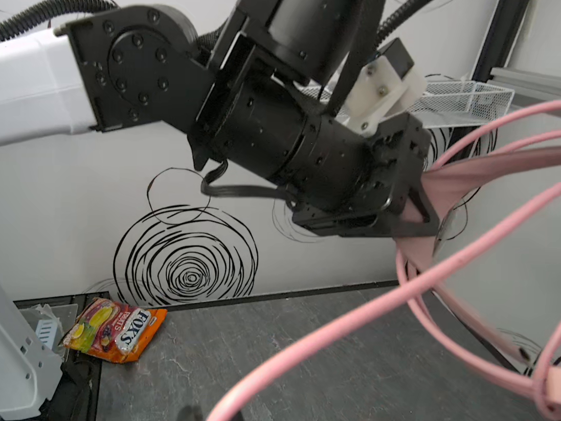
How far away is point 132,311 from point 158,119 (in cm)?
50.1

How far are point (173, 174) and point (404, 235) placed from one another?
1.482 ft

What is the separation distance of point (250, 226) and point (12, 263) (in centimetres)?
48.3

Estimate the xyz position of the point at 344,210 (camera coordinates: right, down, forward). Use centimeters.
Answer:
(4.1, 0.1, 25.4)

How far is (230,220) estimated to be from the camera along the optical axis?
27.64 inches

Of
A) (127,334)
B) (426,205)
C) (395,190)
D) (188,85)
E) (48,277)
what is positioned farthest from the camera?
(48,277)

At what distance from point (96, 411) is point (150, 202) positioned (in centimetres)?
34.2

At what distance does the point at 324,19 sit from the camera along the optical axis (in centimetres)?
19.8

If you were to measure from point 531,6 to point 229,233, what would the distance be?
629 mm

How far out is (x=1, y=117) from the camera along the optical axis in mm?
185

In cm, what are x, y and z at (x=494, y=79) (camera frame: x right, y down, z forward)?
(36.2, -21.4, 71.2)

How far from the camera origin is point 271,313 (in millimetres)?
706

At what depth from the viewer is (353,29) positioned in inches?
8.12

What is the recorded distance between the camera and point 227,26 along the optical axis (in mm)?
198

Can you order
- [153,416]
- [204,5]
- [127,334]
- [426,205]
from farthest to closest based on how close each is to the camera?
[127,334]
[204,5]
[153,416]
[426,205]

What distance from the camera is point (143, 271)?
26.81 inches

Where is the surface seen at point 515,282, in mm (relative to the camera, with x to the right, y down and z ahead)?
(418, 127, 739)

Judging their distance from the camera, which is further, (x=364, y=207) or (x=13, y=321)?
(x=13, y=321)

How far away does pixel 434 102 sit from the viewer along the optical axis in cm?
66.9

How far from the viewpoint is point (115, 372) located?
52.7 cm

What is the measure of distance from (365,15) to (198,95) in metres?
0.098

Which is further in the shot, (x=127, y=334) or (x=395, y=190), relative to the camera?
(x=127, y=334)

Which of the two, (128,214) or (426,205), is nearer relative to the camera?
(426,205)
